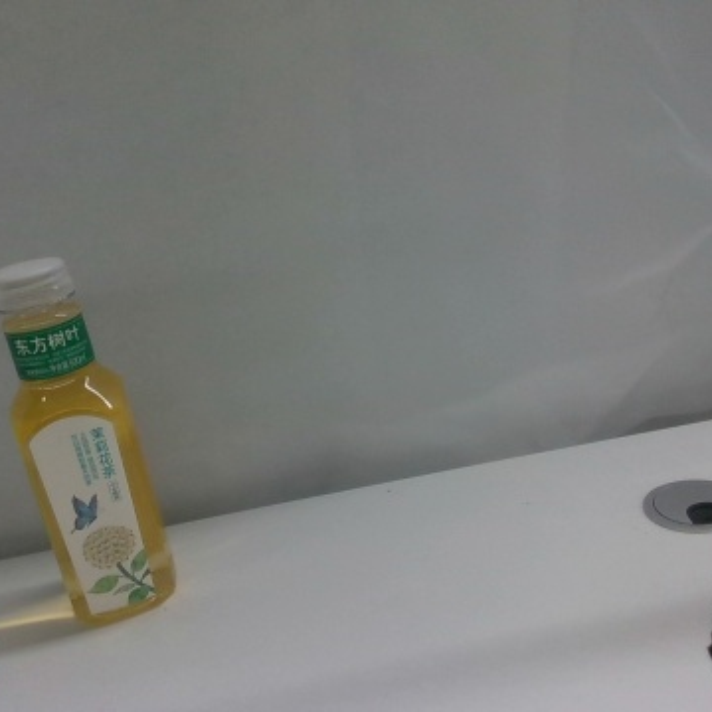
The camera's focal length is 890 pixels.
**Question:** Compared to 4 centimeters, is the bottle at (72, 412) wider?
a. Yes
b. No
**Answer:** a

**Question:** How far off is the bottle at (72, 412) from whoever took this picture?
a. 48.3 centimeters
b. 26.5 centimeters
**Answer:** a

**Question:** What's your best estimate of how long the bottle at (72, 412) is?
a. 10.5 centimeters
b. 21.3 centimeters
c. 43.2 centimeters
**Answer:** b

